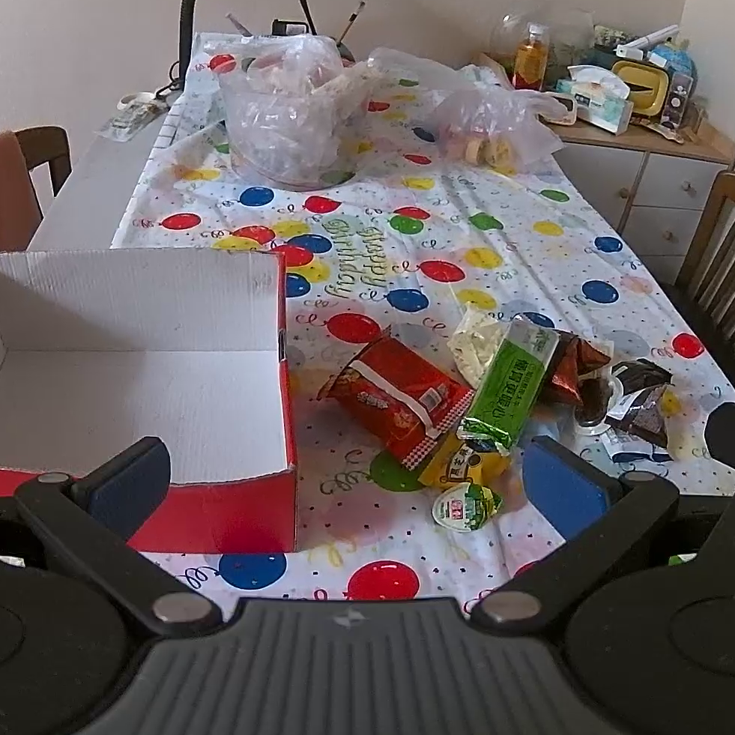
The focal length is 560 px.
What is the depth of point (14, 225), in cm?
77.8
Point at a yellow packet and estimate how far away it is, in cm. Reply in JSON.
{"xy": [455, 463], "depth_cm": 38.4}
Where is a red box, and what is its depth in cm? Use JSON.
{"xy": [60, 358], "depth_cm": 44.4}
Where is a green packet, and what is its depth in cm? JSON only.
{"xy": [501, 405], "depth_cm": 40.5}
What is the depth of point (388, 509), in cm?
36.9
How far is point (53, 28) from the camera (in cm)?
91.6
